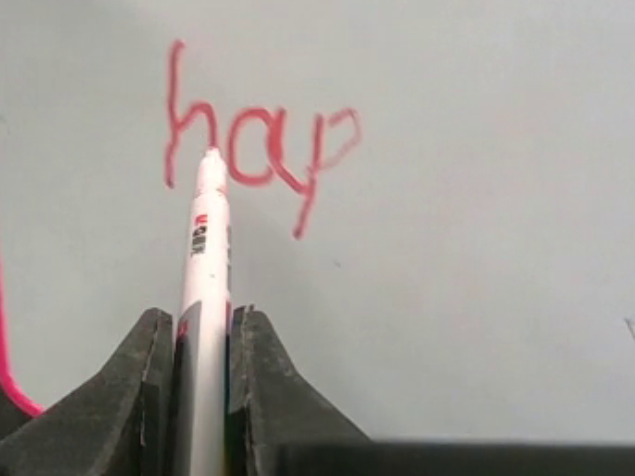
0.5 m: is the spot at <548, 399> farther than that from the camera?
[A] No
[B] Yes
A
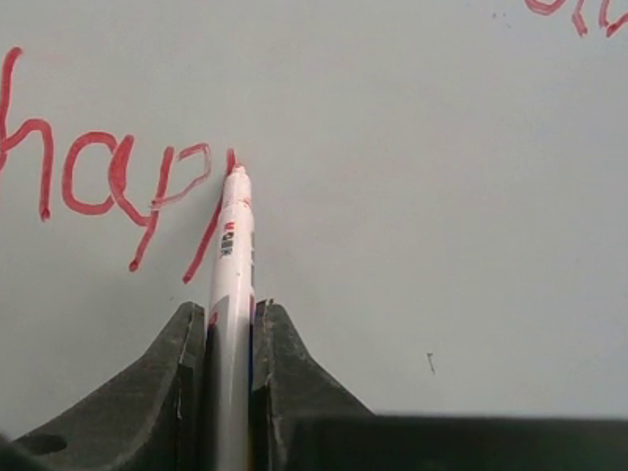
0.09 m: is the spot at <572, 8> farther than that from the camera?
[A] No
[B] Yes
B
